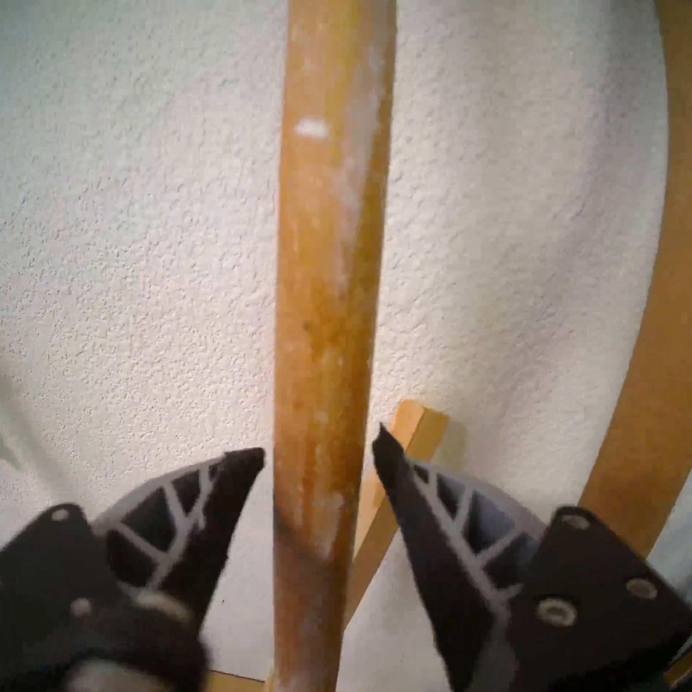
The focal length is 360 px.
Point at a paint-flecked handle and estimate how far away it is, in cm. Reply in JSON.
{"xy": [324, 306], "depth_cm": 7.7}
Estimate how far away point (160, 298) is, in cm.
18.6
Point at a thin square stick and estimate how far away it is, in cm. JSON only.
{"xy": [417, 428], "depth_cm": 17.4}
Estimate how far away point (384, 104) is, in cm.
6.7
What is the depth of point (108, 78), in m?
0.138
